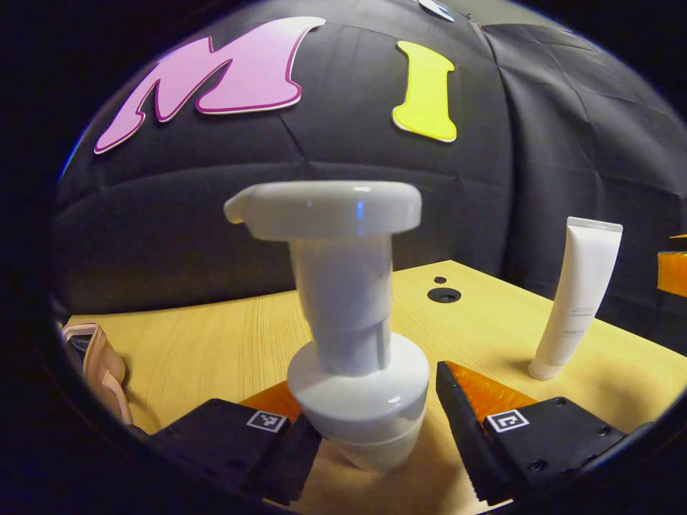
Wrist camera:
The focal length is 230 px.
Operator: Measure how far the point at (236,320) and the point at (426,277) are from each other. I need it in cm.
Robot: About 33.9cm apart.
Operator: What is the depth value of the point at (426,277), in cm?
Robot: Roughly 40.5cm.
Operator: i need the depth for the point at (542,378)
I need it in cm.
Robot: Maybe 13.0cm.
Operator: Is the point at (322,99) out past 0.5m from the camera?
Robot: No
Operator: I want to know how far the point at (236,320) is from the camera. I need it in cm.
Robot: That's 30.4cm.
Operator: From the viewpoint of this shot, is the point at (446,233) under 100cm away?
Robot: Yes
